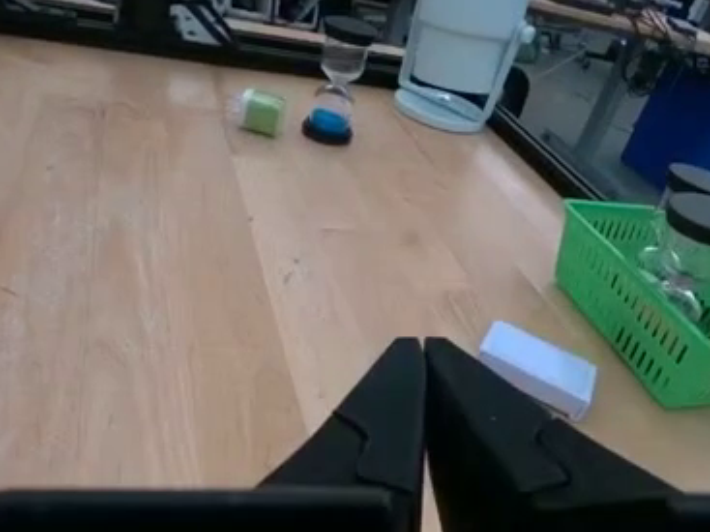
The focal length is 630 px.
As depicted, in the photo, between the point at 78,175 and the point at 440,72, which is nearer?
the point at 78,175

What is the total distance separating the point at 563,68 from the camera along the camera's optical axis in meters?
4.108

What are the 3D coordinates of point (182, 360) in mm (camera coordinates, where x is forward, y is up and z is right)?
(300, -45, -82)

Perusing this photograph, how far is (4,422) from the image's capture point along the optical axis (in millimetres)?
250

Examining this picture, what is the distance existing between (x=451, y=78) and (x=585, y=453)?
0.603 metres

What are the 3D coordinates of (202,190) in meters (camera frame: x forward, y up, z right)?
(0.432, 0.052, -0.105)

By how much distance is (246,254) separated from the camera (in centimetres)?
38.4

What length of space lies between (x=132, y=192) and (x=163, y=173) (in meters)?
0.037

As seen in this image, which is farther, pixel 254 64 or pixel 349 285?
pixel 254 64

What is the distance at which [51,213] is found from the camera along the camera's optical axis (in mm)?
370

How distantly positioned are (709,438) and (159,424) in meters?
0.289

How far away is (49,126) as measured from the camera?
1.493ft

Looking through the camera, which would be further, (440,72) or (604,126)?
(604,126)

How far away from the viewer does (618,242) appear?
447 millimetres

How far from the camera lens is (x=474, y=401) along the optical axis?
79 millimetres

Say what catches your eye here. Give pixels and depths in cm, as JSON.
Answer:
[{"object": "white block", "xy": [538, 368], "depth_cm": 33.2}]

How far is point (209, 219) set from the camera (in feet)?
1.329

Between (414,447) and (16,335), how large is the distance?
0.897 ft
